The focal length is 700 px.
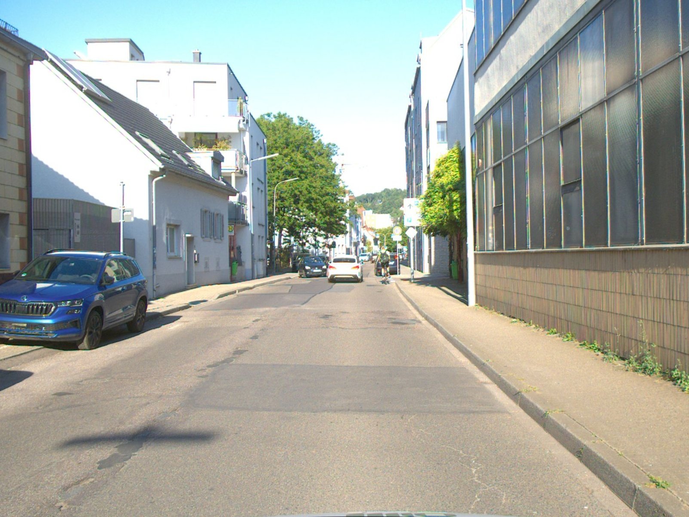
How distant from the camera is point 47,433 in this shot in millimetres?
6706

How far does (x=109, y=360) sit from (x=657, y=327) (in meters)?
8.24

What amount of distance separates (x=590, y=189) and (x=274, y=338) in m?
6.28

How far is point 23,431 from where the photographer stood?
6802mm

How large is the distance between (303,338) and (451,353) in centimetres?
321

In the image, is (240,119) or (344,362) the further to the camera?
(240,119)

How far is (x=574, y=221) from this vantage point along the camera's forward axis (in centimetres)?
1100

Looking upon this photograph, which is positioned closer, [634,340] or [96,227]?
[634,340]

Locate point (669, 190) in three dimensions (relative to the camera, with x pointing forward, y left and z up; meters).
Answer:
(7.68, -3.64, 0.73)

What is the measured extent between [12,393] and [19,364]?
2.15m

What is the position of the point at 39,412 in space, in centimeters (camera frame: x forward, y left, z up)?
(770, 333, -160)

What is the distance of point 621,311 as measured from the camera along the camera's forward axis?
8.85 m

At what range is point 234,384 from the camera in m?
8.50

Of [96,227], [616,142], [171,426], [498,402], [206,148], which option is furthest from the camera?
[206,148]

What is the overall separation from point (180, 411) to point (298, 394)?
1386 millimetres

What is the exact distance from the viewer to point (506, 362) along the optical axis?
365 inches

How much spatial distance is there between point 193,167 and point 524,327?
2282cm

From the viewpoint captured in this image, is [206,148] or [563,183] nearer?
[563,183]

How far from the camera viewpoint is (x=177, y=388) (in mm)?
8511

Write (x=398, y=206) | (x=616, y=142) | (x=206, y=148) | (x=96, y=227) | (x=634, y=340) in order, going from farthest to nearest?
1. (x=206, y=148)
2. (x=398, y=206)
3. (x=96, y=227)
4. (x=616, y=142)
5. (x=634, y=340)

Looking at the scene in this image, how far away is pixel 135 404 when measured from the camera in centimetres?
773

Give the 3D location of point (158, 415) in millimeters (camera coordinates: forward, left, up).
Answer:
(6960, 1846, -1483)

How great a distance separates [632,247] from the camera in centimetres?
867
